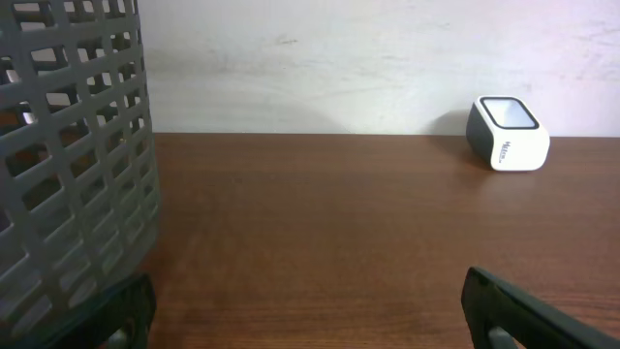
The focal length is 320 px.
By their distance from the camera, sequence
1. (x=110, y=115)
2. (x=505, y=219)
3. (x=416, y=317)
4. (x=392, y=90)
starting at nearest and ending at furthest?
(x=110, y=115) < (x=416, y=317) < (x=505, y=219) < (x=392, y=90)

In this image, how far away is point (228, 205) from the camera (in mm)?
425

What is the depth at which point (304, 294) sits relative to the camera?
300 mm

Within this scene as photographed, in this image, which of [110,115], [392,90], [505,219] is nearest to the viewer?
[110,115]

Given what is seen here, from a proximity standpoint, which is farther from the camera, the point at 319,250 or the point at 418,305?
the point at 319,250

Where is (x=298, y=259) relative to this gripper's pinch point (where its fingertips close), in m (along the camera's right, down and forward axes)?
(-0.012, 0.057, 0.245)

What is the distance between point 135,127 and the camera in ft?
0.936

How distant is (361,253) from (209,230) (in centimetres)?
18.2

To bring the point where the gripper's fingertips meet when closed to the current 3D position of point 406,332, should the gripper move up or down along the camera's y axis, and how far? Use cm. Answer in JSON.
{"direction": "down", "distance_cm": 10.0}

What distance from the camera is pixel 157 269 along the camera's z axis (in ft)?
1.067

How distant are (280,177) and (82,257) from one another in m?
0.291

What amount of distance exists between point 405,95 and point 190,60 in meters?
0.408

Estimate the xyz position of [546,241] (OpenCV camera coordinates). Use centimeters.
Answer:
(27.7, 7.8, 36.5)

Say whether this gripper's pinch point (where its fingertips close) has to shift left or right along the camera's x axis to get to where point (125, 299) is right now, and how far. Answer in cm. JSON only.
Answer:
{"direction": "left", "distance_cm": 4.7}

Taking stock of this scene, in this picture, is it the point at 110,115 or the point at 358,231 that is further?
the point at 358,231

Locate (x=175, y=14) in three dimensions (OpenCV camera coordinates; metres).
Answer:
(-0.233, -0.278, 0.539)

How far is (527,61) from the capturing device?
56.5cm

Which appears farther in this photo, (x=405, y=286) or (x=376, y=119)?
(x=376, y=119)

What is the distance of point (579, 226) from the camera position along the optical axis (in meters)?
0.388

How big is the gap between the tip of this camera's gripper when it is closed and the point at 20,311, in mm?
191

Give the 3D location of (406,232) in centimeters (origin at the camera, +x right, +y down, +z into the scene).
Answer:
(11.5, 6.9, 37.9)

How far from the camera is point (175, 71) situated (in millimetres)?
587

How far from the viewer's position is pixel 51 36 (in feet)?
0.588

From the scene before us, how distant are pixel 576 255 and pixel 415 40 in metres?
0.402

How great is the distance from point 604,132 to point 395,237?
0.577 m

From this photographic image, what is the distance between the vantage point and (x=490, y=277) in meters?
0.084

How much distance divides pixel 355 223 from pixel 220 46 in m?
0.402
